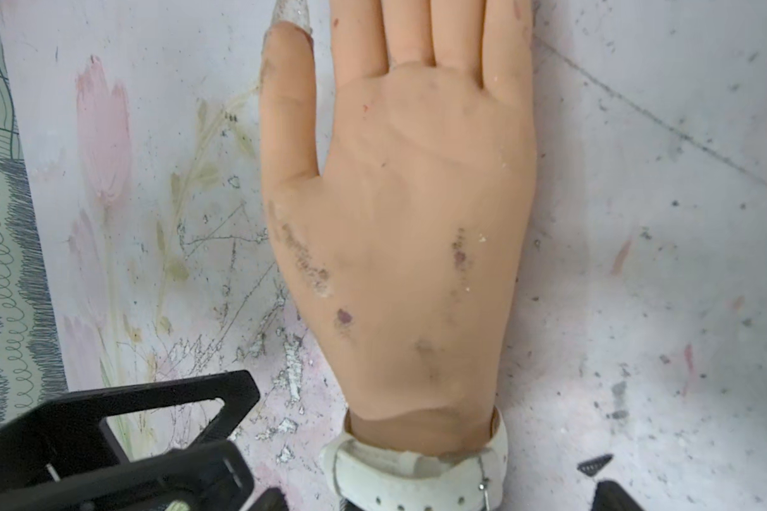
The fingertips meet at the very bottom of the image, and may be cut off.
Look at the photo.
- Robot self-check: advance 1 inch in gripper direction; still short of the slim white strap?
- no
